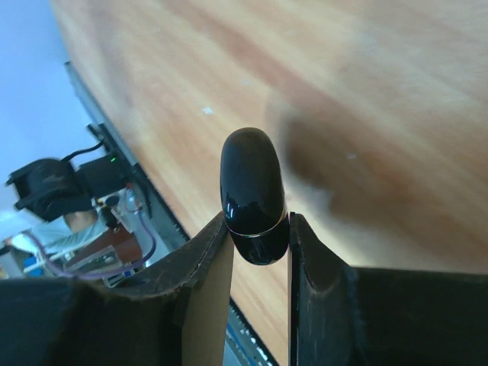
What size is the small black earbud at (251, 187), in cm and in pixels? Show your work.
Real span ≈ 5.3 cm
Endpoints: (241, 128), (264, 264)
Span in the image = √((264 − 241)² + (264 − 128)²) = 138 px
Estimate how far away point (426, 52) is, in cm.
8.3
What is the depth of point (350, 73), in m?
0.10
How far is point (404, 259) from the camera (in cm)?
11.9
